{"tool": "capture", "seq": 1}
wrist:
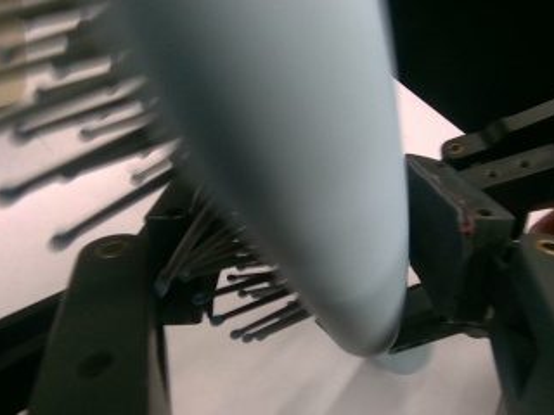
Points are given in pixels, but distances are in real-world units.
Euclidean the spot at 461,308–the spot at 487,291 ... 7 millimeters
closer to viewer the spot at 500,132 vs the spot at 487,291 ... the spot at 487,291
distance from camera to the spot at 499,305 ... 80 millimeters
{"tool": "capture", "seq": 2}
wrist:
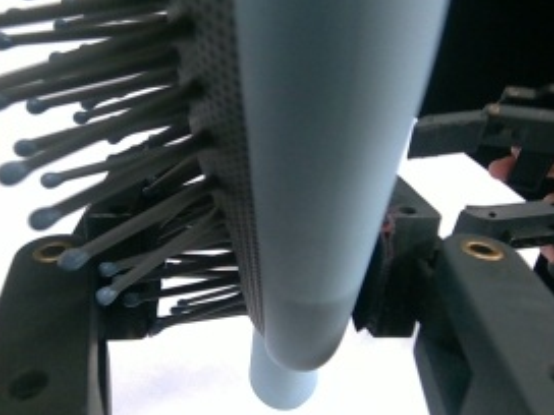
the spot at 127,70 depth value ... 59 millimeters
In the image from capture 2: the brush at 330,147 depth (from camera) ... 52 millimeters
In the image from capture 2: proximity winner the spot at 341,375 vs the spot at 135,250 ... the spot at 135,250
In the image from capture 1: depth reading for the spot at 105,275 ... 68 millimeters
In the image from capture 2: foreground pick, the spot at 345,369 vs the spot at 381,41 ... the spot at 381,41
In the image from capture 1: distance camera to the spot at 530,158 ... 119 millimeters
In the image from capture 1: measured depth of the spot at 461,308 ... 85 millimeters
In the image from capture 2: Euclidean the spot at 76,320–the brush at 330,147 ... 43 millimeters
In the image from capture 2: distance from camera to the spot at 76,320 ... 61 millimeters
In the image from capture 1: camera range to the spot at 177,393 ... 158 millimeters
